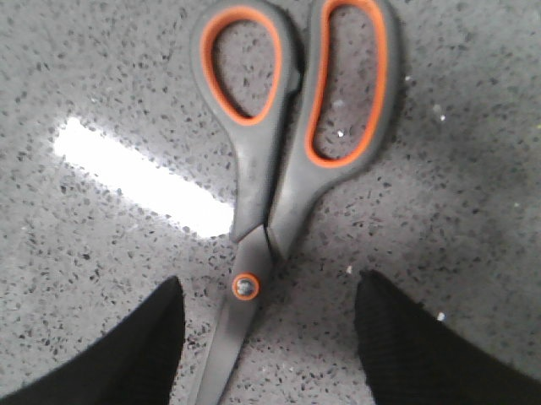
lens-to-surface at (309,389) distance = 17.0 cm
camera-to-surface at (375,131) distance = 15.2 cm
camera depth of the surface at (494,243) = 16.1 cm
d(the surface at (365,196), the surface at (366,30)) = 6.4 cm
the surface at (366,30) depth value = 16.0 cm
